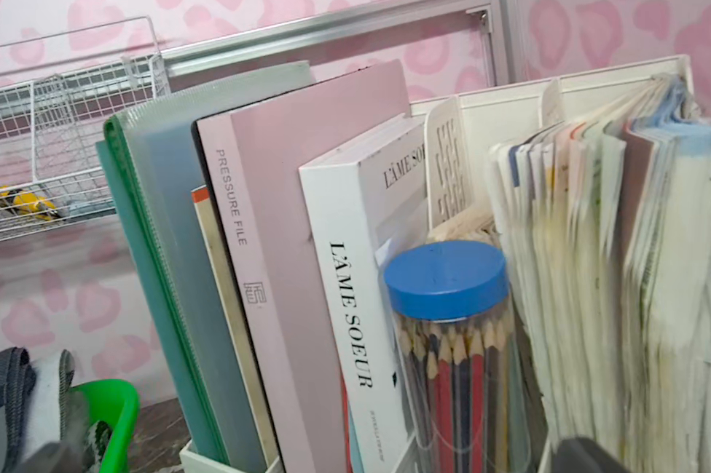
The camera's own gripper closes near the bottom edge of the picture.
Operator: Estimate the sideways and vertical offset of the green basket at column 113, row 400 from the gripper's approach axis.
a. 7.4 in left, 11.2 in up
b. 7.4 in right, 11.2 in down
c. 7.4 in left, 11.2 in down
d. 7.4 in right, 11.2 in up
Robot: c
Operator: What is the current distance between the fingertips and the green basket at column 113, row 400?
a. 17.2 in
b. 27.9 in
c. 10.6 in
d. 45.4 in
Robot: a
